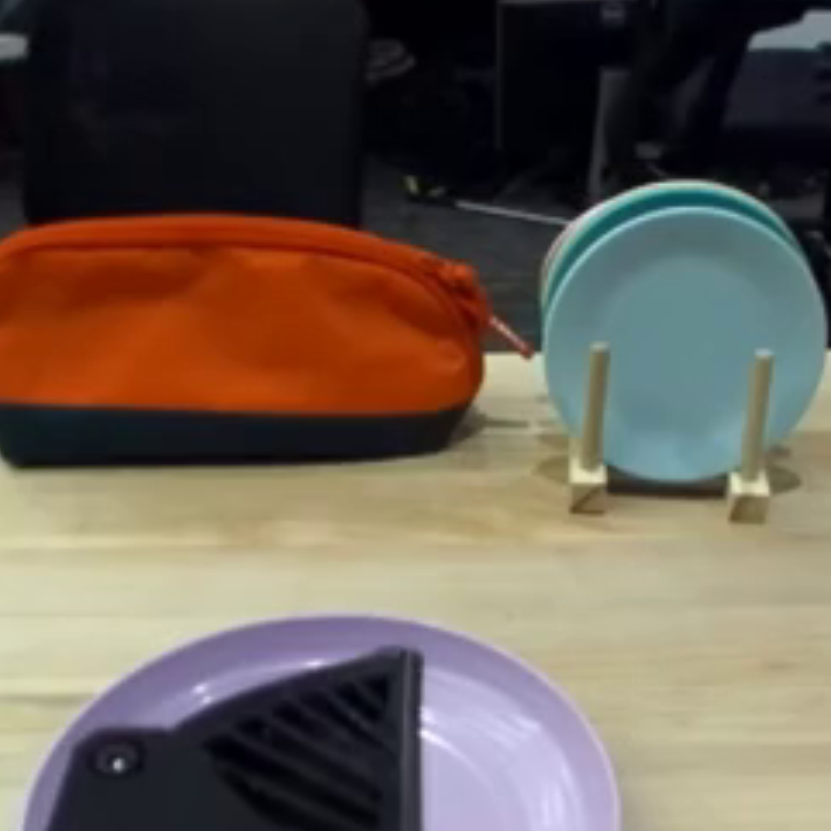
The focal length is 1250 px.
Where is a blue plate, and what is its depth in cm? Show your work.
Position in the image: (694, 291)
Opposite edges: (562, 418), (806, 268)
Size in pixels = sqrt((806 - 562)^2 + (418 - 268)^2) = 286 px
Physical size ≈ 11.5 cm
Distance from the camera = focal length * physical size / size in pixels = 1250 * 11.5 / 286 = 50.3 cm
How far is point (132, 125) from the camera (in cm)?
158.2
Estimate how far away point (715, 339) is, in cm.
51.8
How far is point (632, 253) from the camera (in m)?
0.507
